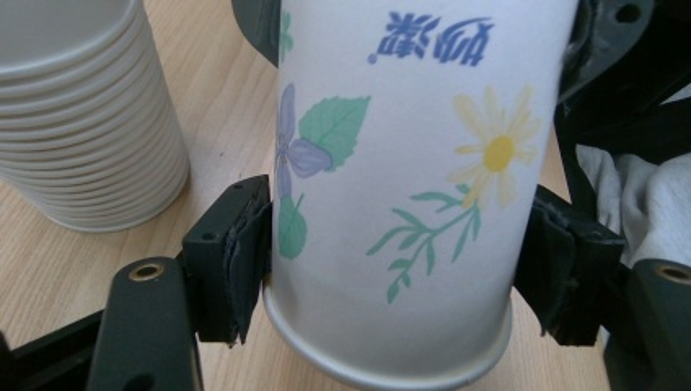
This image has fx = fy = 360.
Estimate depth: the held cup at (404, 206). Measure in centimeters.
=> 6.1 cm
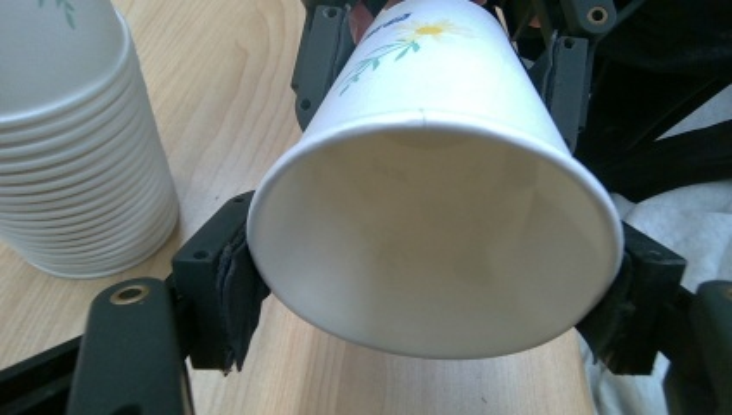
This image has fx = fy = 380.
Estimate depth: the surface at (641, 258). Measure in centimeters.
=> 7.0 cm
